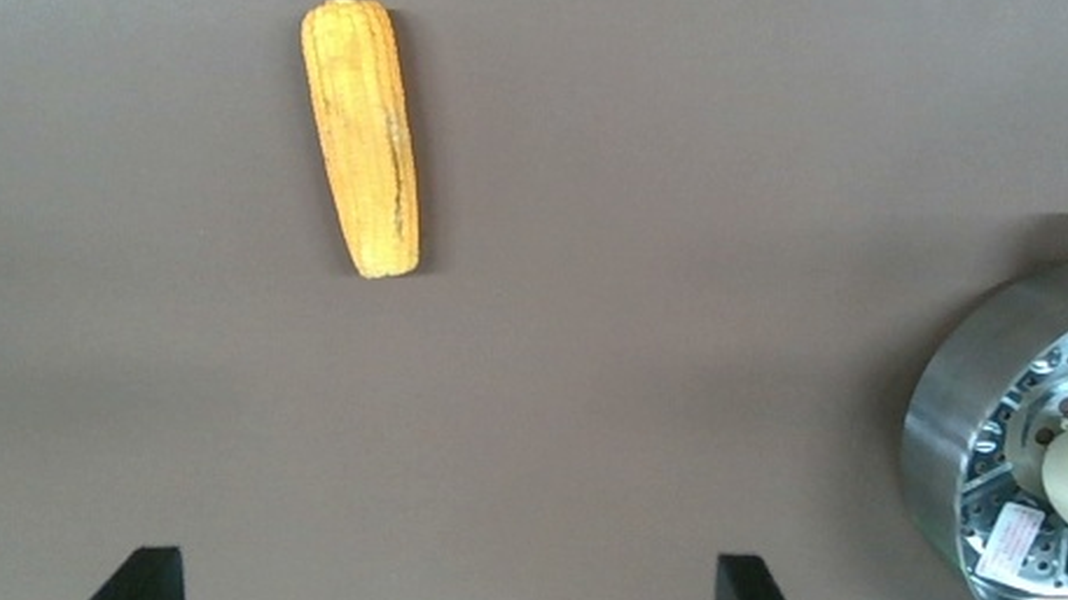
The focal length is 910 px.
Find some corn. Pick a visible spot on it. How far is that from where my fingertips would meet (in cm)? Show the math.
Where the fingertips would meet: pixel (458, 575), depth ≈ 16.4 cm
Corn: pixel (354, 68), depth ≈ 47.9 cm
Forward = object depth - fingertip depth = 47.9 - 16.4 = 31.5 cm
Right of the fingertips ≈ -7.6 cm
Down from the fingertips ≈ -15.4 cm
Distance = √(forward² + right² + down²) = √(31.5² + (-7.6)² + (-15.4)²) = 35.9 cm
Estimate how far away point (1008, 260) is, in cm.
54.7
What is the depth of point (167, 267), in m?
0.550
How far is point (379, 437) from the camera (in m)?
0.574
